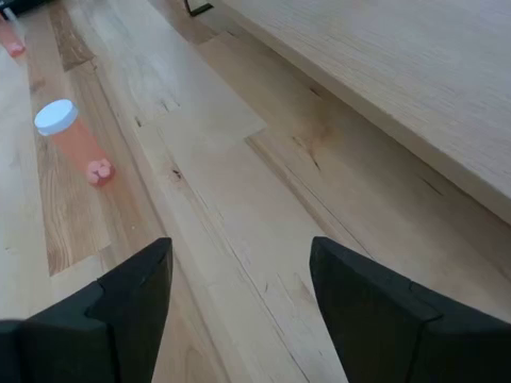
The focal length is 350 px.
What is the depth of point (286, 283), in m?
0.174
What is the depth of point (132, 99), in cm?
32.1
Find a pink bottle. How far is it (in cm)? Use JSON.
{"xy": [60, 126], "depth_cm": 21.6}
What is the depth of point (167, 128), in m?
0.280
